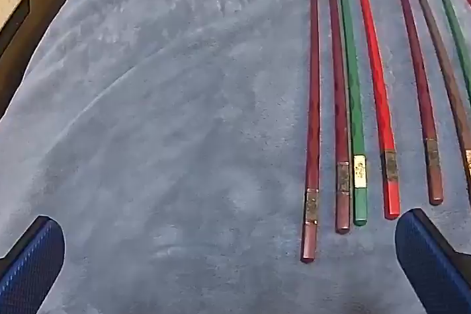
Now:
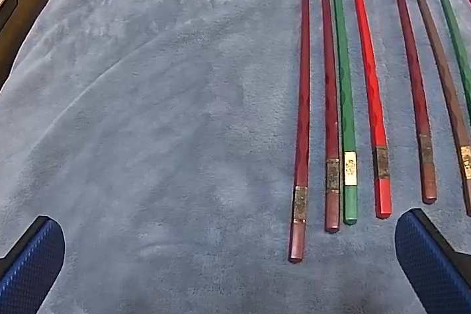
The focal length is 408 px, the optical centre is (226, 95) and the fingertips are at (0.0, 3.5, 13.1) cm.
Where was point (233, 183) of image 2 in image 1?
[244, 187]
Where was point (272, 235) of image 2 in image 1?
[283, 237]
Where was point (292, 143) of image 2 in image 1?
[303, 148]
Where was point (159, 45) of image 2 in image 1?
[170, 52]
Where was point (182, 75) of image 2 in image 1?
[193, 81]
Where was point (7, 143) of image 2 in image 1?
[20, 147]
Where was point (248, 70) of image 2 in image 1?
[259, 76]
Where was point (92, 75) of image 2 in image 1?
[105, 81]
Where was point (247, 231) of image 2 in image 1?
[259, 232]
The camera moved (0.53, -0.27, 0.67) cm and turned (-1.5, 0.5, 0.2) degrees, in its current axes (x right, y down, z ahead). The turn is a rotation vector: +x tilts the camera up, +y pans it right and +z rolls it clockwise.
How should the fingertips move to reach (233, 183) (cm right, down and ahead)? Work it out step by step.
Same point in image 1: (244, 187)
Lens distortion: small
With the camera's turn undone = (244, 187) rotated by (1.5, -0.5, -0.2) degrees = (241, 176)
Parallax in x = 241 - 233 = 8 px, too small to triangulate
Depth by eye ≈ 22.2 cm
Right of the camera = (x - centre x) * depth / focal length = (233 - 226) * 22.2 / 408 = 0.4 cm
Down from the camera = (y - centre y) * depth / focal length = (183 - 95) * 22.2 / 408 = 4.8 cm
From the fingertips = (right, down, depth) - fingertips = (0.4, 4.8, 22.2) - (0.0, 3.5, 13.1) = (0.4, 1.3, 9.1) cm
If I closed now, would that point be between the fingertips? no
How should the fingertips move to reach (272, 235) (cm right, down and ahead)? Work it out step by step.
Same point in image 1: (283, 237)
Lens distortion: too large to triangulate
Depth by eye ≈ 20.1 cm
Right of the camera ≈ 2.4 cm
Down from the camera ≈ 7.2 cm
From the fingertips = (right, down, depth) - fingertips = (2.4, 7.2, 20.1) - (0.0, 3.5, 13.1) = (2.4, 3.7, 7.0) cm
If I closed now, would that point be between the fingertips? no
